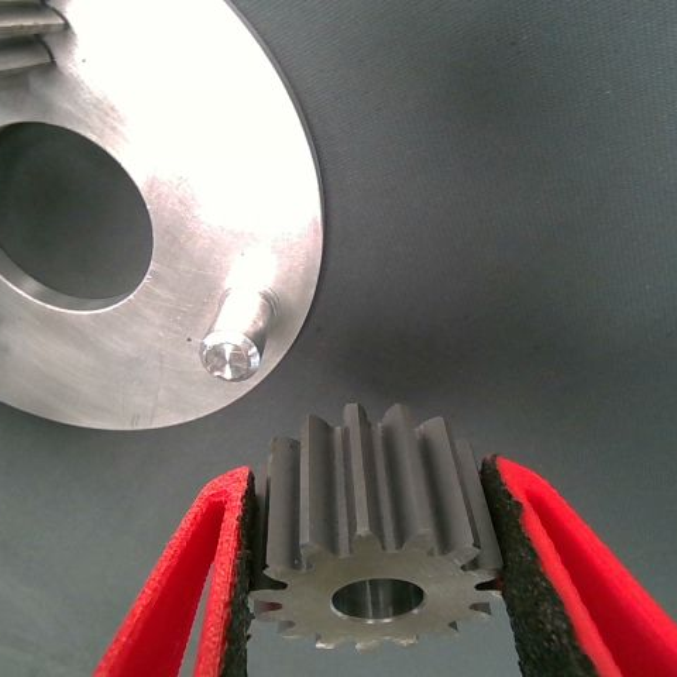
the toothed steel planetary gear at (377, 528) span across ... 36 millimeters.
